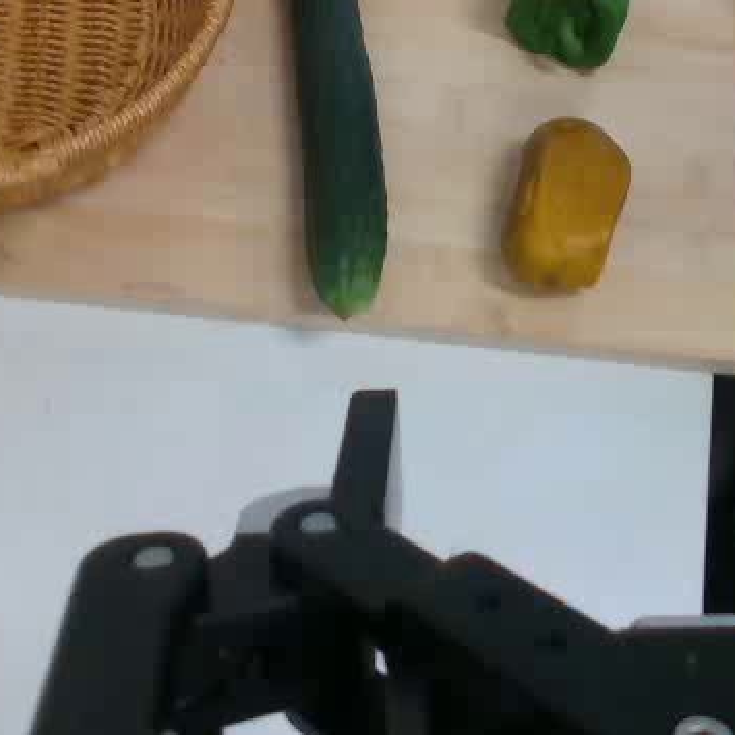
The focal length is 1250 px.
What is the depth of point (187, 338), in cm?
60.0
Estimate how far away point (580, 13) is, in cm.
65.9
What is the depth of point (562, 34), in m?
0.673
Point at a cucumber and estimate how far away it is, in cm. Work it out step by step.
Pixel: (334, 52)
Opposite edges: (292, 53), (366, 47)
Size in pixels = √((366 - 292)² + (53 - 47)²) = 74 px
Actual size ≈ 3.9 cm
Depth = focal length × actual size / size in pixels = 1250 × 3.9 / 74 = 65.9 cm
